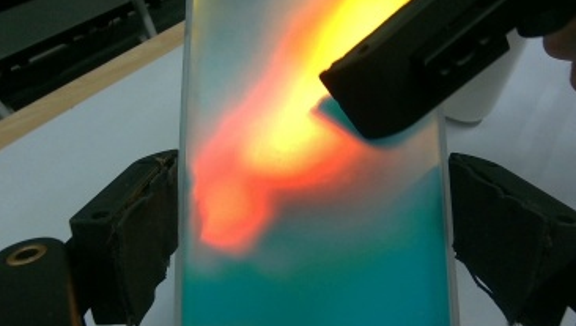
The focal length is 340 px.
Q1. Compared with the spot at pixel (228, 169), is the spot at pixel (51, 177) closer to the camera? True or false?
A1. false

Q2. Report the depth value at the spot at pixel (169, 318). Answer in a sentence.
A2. In camera coordinates, the spot at pixel (169, 318) has a depth of 19.9 centimeters.

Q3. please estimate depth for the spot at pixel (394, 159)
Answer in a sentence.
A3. Relative to the camera, the spot at pixel (394, 159) sits at a depth of 8.2 centimeters.

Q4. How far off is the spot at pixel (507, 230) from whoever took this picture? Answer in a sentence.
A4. The estimated depth of the spot at pixel (507, 230) from the camera is 7.2 centimeters.

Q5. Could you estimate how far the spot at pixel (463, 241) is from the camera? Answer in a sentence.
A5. The spot at pixel (463, 241) sits 8.4 centimeters from the camera.

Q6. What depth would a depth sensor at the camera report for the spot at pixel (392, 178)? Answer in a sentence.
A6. From the lens, the spot at pixel (392, 178) is about 8.1 centimeters away.

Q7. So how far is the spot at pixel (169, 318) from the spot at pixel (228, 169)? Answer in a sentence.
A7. Going straight from the spot at pixel (169, 318) to the spot at pixel (228, 169) covers 16.1 centimeters.

